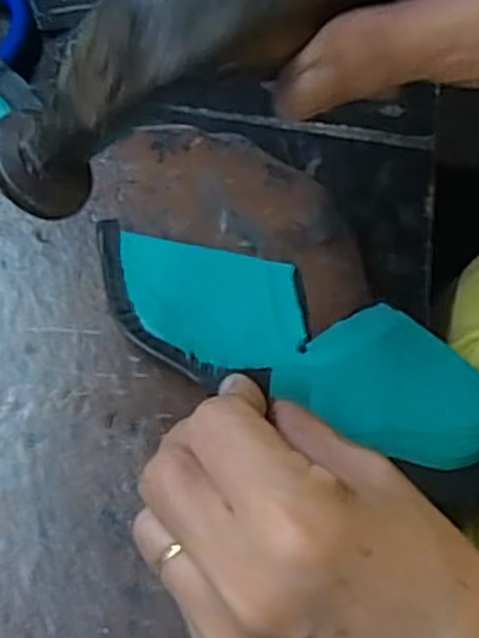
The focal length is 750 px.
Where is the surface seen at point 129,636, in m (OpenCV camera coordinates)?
(-0.036, 0.103, 0.230)

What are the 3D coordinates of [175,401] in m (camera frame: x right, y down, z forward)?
(-0.023, 0.030, 0.267)

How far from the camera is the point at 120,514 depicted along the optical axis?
24.8 centimetres

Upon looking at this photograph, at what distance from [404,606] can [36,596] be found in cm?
12.1

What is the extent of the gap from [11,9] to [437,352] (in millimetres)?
246

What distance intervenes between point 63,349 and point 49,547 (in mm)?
73

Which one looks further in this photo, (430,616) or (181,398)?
(181,398)

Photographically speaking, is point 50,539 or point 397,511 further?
point 50,539

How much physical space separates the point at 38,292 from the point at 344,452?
0.434 feet

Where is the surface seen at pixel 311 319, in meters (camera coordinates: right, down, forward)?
(0.027, 0.001, 0.284)

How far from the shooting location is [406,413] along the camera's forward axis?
27.0 centimetres

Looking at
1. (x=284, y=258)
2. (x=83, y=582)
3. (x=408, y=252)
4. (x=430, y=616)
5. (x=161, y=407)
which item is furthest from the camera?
(x=408, y=252)

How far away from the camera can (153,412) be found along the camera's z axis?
0.871ft

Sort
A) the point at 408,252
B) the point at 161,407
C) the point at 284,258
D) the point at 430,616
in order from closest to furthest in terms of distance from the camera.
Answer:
the point at 430,616 → the point at 161,407 → the point at 284,258 → the point at 408,252

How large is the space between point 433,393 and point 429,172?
0.355 ft

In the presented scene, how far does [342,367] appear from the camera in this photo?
274 millimetres

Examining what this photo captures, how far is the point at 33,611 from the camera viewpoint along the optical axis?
232 mm

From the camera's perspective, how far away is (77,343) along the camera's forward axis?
0.275m

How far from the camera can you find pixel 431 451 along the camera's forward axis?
26.3cm

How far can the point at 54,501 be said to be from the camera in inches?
9.75

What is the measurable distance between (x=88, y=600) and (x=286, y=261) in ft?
0.475

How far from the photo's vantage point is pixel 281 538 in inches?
6.96
